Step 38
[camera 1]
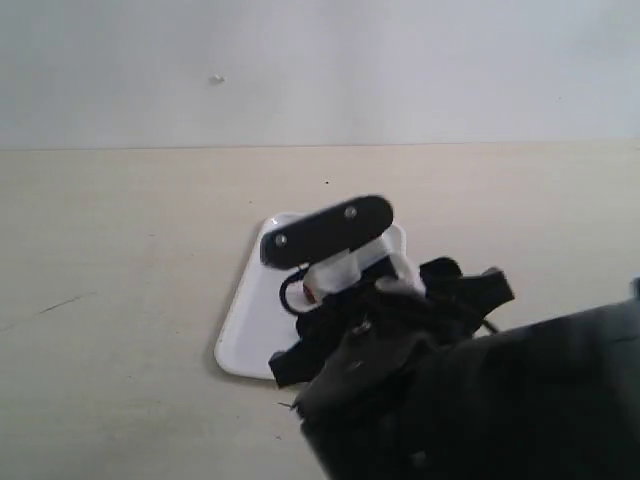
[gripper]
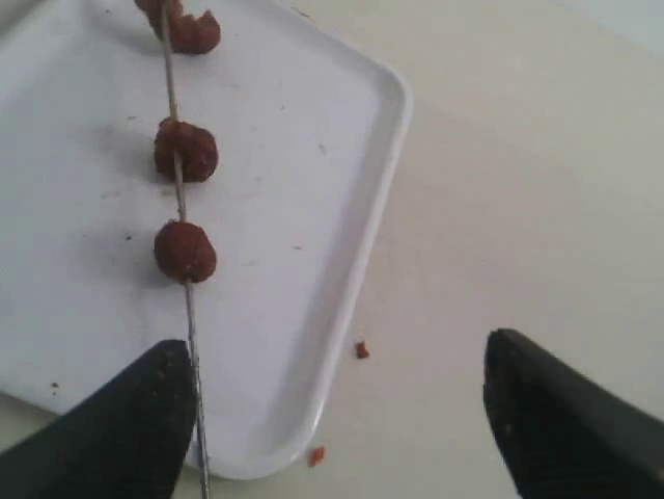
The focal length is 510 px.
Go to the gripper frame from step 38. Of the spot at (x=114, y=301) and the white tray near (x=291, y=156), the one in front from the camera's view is the spot at (x=114, y=301).
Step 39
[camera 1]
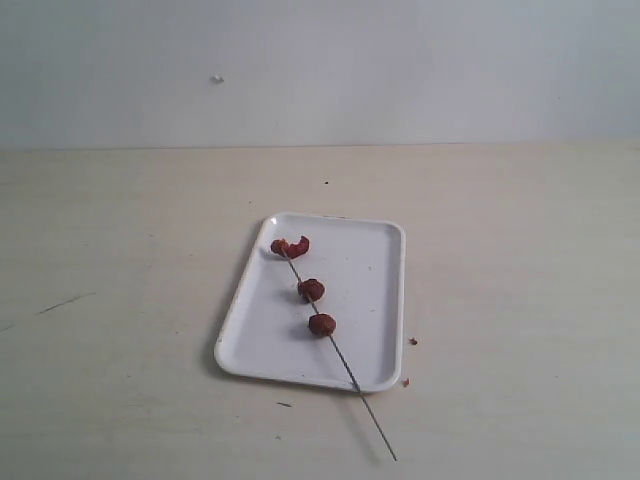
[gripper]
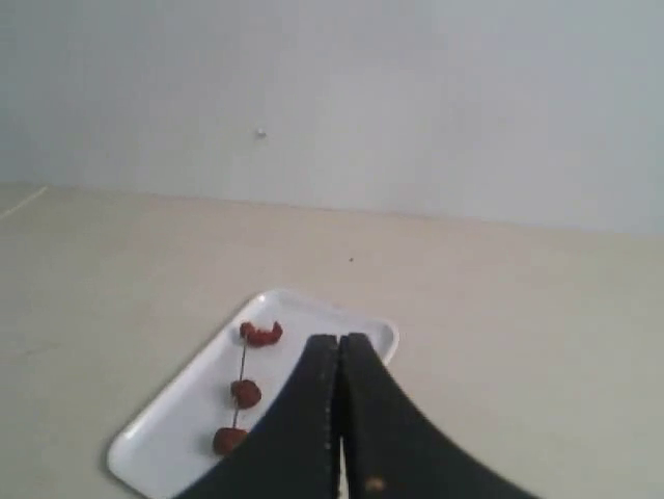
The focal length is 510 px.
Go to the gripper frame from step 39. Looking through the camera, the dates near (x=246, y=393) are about 19.4 inches away.
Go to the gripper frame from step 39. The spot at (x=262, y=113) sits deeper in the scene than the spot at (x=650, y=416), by 11.3 inches.
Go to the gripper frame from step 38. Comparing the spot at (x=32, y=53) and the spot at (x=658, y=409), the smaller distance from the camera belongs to the spot at (x=32, y=53).
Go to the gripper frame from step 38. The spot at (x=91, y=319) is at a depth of 7.8 inches.
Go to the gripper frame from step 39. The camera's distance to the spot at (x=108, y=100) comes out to 31.6 inches.
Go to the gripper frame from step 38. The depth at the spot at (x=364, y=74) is 12.9 inches.
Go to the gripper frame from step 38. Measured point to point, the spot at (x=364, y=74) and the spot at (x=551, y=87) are 7.2 inches apart.
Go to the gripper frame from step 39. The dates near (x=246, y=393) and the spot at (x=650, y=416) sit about 14.0 inches from each other.
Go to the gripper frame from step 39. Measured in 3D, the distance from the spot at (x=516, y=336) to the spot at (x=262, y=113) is 17.3 inches.
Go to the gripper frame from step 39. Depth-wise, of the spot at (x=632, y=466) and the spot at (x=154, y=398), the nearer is the spot at (x=632, y=466).
